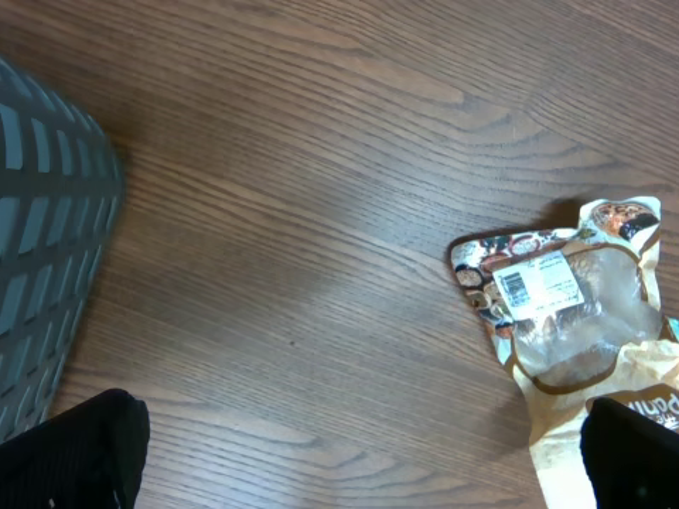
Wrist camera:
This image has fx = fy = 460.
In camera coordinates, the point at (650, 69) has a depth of 33.9 cm.
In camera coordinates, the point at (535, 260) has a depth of 31.4 cm.
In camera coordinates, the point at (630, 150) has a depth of 34.6 cm.
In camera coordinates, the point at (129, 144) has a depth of 32.8 cm.
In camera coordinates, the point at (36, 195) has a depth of 19.7 cm.
